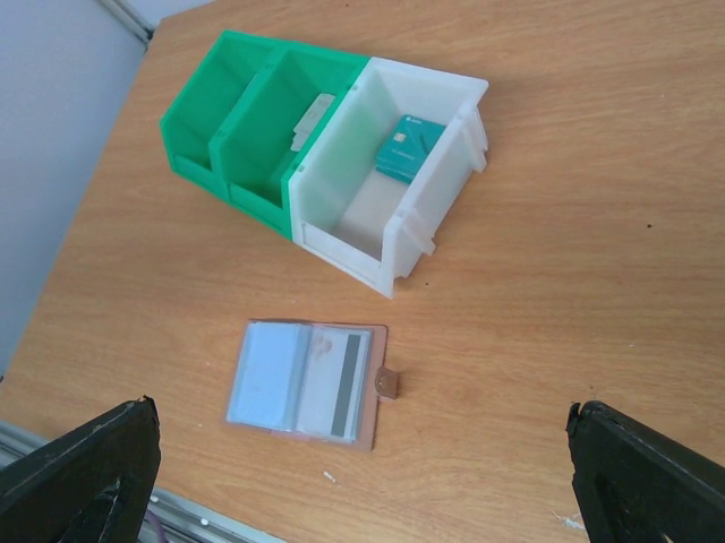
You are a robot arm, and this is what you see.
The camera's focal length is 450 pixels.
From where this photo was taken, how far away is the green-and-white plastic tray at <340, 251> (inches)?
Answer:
15.1 inches
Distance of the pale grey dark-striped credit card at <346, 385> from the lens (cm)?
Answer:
37.7 centimetres
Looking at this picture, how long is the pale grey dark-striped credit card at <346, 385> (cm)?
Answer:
9.2 centimetres
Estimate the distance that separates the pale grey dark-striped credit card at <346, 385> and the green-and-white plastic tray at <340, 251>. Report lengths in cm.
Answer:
11.4 centimetres
